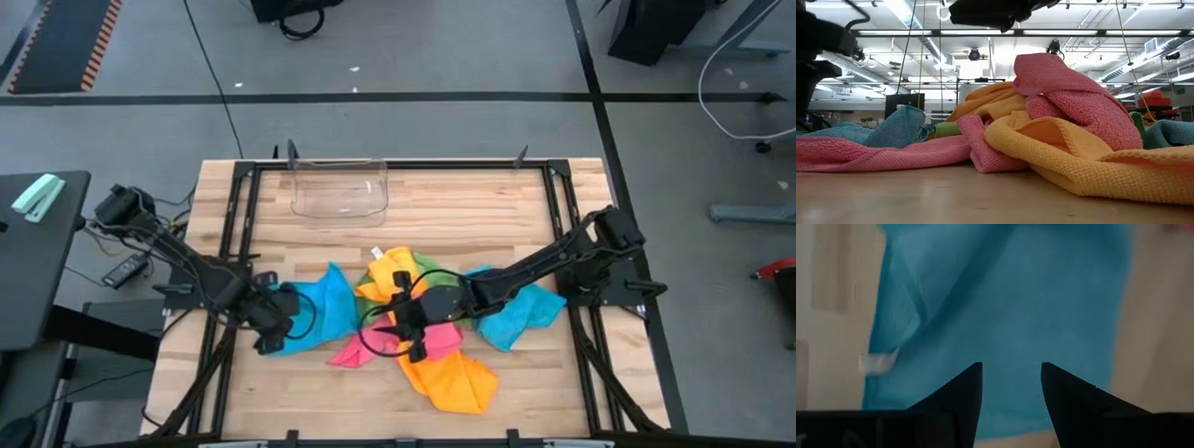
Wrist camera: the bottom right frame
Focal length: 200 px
* **the blue towel located at (1010,349) distance (gripper tips):** 0.050 meters.
